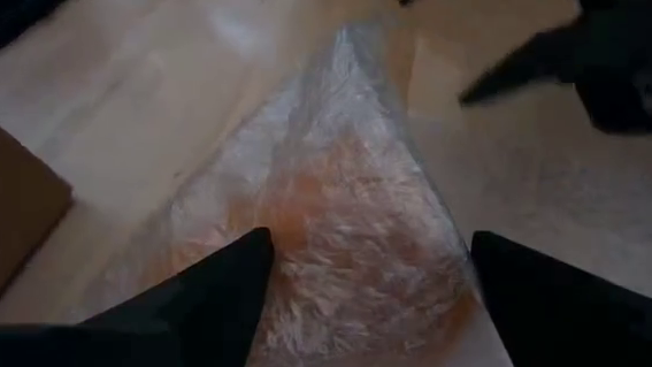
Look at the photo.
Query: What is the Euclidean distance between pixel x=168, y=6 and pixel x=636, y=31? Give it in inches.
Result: They're about 14.6 inches apart.
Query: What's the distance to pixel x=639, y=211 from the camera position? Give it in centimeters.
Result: 16.5 centimeters or so.
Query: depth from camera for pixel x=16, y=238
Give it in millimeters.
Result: It's roughly 223 millimeters from the lens.
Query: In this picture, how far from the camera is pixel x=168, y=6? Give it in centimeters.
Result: 36.3 centimeters.
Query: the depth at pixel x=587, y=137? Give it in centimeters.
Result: Pixel x=587, y=137 sits about 19.4 centimeters away.
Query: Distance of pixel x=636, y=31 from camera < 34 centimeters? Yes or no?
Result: Yes
